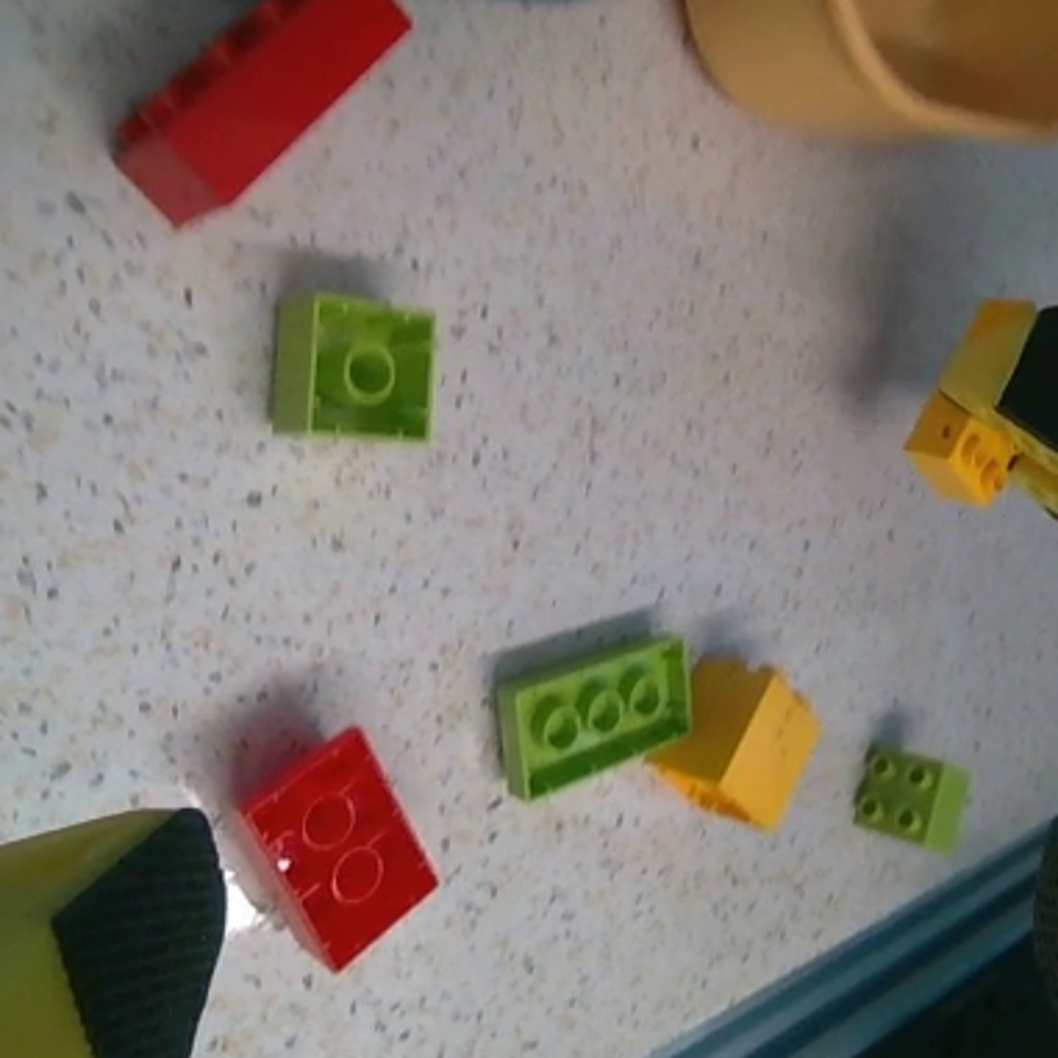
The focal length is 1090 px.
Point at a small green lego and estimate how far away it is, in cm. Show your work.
Location: (912, 792)
Edges: (860, 784), (962, 812)
Size in pixels = √((962 - 860)² + (812 - 784)²) = 106 px
Physical size ≈ 3.8 cm
Distance from the camera = focal length × physical size / size in pixels = 1090 × 3.8 / 106 = 39.1 cm
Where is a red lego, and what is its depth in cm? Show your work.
Location: (331, 845)
Edges: (279, 884), (403, 816)
Size in pixels = √((403 - 279)² + (884 - 816)²) = 141 px
Physical size ≈ 3.1 cm
Distance from the camera = focal length × physical size / size in pixels = 1090 × 3.1 / 141 = 24.0 cm
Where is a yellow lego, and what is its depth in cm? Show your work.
Location: (740, 745)
Edges: (693, 715), (800, 769)
Size in pixels = √((800 - 693)² + (769 - 715)²) = 120 px
Physical size ≈ 3.8 cm
Distance from the camera = focal length × physical size / size in pixels = 1090 × 3.8 / 120 = 34.5 cm
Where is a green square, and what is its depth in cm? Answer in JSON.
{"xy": [356, 365], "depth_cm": 25.1}
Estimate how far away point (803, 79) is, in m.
0.311
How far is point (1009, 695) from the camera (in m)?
0.483
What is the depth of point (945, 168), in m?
0.438
